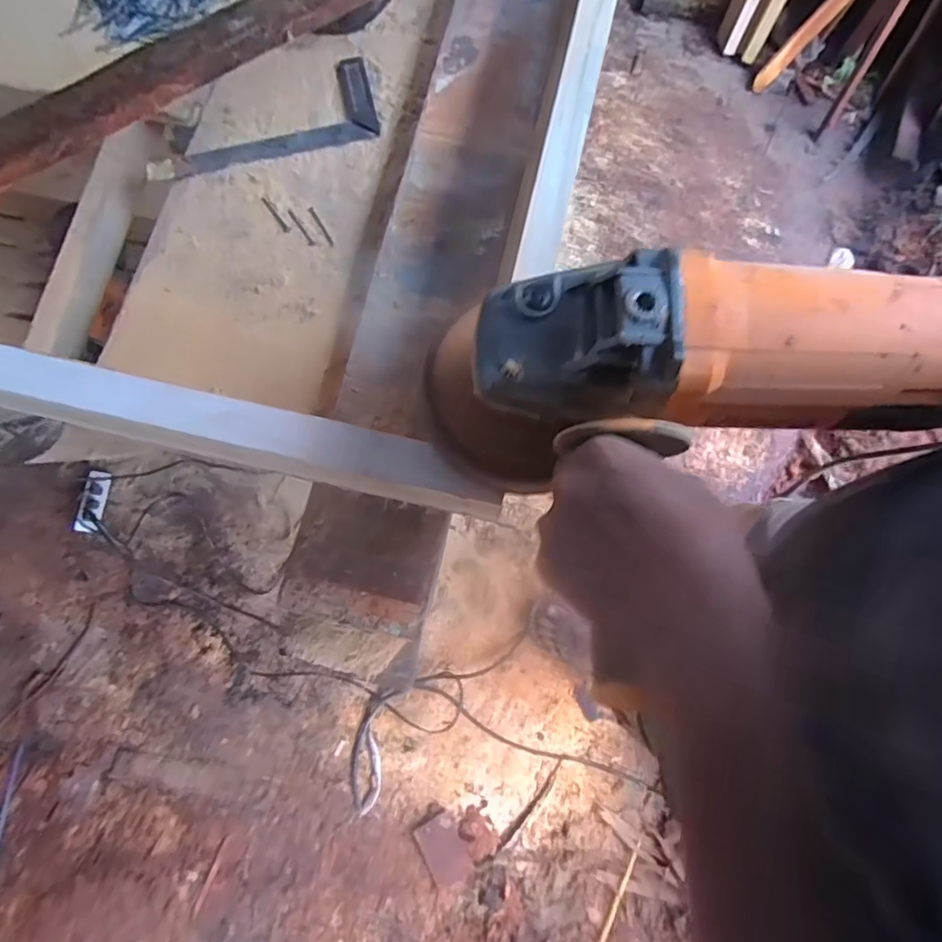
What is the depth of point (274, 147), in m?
0.595
